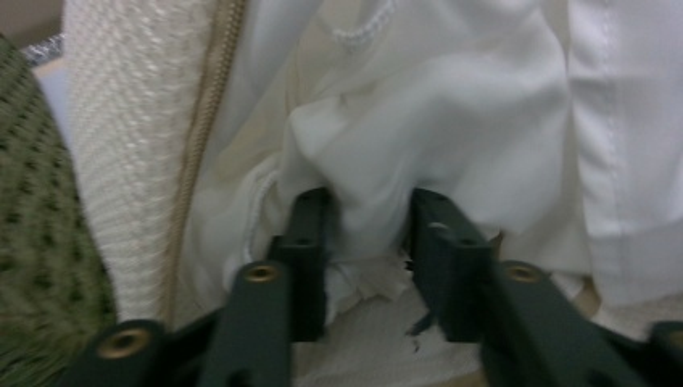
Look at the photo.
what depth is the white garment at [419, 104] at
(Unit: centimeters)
8.6
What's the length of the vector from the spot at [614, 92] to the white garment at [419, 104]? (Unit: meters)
0.075
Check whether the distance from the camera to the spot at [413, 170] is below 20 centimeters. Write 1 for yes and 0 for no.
1
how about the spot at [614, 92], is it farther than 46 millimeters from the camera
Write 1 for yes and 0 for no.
1
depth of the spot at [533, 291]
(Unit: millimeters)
65
